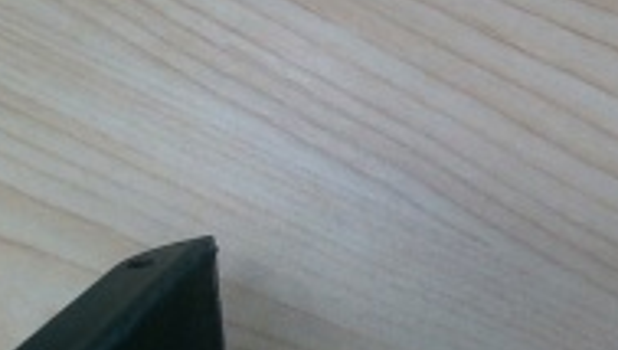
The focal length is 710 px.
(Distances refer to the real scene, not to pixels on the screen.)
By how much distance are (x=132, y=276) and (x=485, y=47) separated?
0.079 meters

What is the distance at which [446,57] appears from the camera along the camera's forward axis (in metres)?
0.131

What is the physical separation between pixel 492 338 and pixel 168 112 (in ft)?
0.229

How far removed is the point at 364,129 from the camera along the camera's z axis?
125 millimetres

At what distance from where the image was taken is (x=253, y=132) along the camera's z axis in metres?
0.128

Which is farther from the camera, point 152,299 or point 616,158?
point 616,158

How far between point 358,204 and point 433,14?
1.72 inches

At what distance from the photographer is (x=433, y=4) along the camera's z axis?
13.8cm

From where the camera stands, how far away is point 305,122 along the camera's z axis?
12.8cm

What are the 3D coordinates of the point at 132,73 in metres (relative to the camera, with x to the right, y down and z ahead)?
(-0.031, -0.018, 0.140)

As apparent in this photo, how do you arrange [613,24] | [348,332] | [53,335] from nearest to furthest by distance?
[53,335] < [348,332] < [613,24]

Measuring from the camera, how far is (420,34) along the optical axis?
13.5 cm

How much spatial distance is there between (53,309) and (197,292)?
0.040 metres

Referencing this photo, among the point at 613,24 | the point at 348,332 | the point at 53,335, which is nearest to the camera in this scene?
the point at 53,335

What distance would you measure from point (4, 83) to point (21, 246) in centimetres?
3.6

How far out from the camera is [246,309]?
4.32 inches

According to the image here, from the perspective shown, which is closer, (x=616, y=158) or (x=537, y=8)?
(x=616, y=158)

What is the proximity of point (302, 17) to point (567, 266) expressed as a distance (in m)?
0.070

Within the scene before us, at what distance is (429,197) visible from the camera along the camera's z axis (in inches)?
4.53

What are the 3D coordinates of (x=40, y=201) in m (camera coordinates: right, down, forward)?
(-0.043, 0.005, 0.127)

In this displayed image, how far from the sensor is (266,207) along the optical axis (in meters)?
0.119

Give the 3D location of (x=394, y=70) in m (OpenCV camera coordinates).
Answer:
(0.016, -0.019, 0.131)

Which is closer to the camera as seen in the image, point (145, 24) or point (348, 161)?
point (348, 161)
